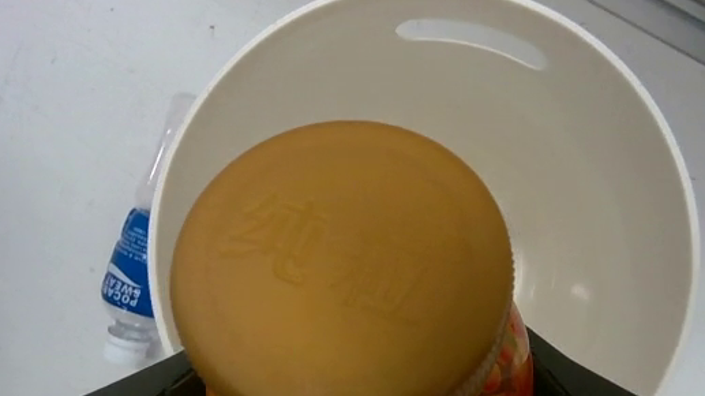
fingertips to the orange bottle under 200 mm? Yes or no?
Yes
